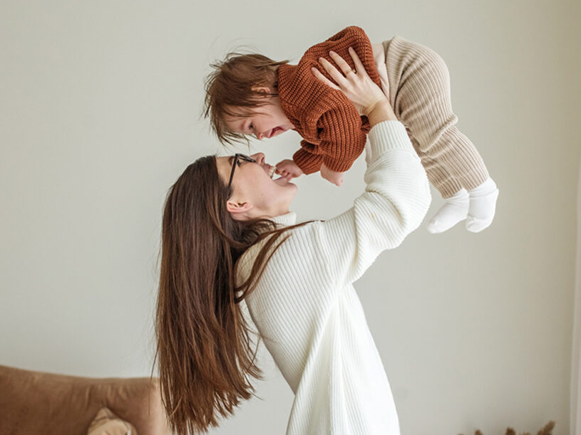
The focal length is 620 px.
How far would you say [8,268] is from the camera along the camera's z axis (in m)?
2.81

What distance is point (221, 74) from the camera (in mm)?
1483

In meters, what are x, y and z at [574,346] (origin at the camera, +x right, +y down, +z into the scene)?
(1.07, 0.49, 2.31)

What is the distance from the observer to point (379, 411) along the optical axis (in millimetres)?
1303

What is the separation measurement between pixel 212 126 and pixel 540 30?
64.2 inches

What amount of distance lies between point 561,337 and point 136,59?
222cm

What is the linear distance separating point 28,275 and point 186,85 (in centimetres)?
112

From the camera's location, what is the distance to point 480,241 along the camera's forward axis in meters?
2.64

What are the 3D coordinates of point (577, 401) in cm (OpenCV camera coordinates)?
(108, 69, 230)

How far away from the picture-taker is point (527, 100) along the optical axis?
2600mm

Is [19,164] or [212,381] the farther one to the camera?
[19,164]

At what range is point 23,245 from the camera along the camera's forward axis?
111 inches

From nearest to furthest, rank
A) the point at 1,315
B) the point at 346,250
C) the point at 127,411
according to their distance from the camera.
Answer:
1. the point at 346,250
2. the point at 127,411
3. the point at 1,315

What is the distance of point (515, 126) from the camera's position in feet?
8.55

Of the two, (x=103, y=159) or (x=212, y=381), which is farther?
(x=103, y=159)

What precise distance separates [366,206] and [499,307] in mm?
1707

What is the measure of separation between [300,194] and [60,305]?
3.94ft

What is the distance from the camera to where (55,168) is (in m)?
2.78

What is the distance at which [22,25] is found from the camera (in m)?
2.77

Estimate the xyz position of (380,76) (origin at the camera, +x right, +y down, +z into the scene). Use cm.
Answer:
(20, -32, 139)

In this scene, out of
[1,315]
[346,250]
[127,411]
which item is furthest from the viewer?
[1,315]

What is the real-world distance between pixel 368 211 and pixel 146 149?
1.77m

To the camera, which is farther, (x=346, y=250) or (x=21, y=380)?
(x=21, y=380)
